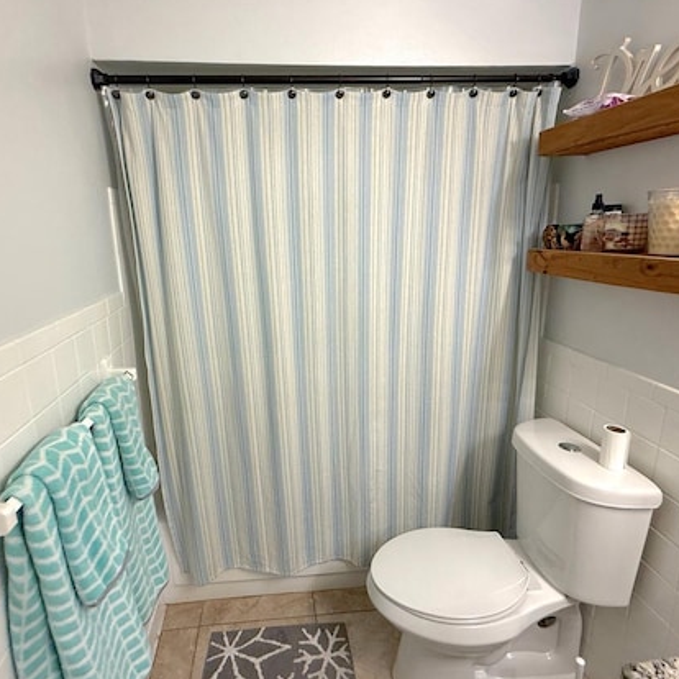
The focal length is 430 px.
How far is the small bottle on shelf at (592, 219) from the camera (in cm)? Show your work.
Opposite edges: (595, 194), (591, 251)
True span ≈ 15.6 cm
Span in pixels = √((595 - 591)² + (251 - 194)²) = 57 px
Depth = focal length · true span / span in pixels = 430 · 15.6 / 57 = 117.7 cm
